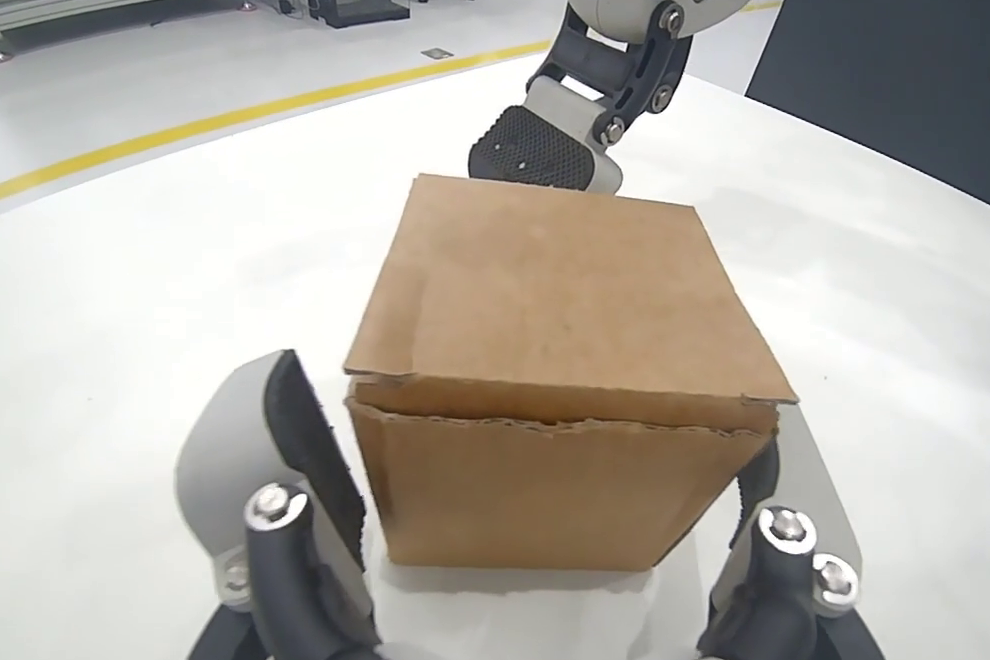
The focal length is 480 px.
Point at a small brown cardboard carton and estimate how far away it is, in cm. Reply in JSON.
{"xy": [560, 365], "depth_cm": 8.9}
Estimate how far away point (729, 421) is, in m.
0.092
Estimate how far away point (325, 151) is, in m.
0.295
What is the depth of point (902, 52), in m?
0.743
